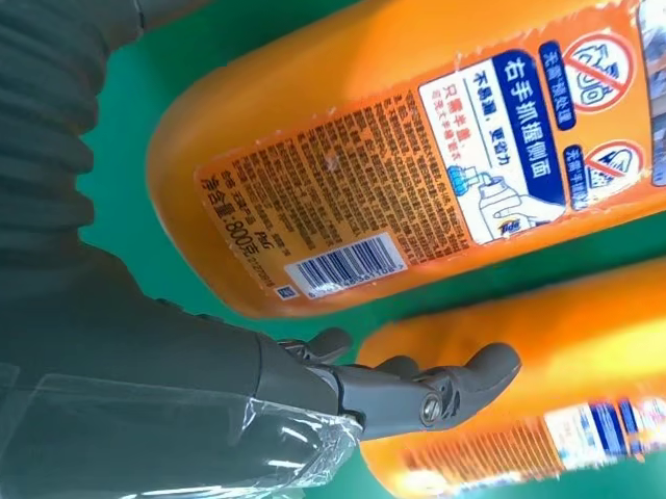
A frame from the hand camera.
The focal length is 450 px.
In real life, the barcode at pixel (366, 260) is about 32 mm long.
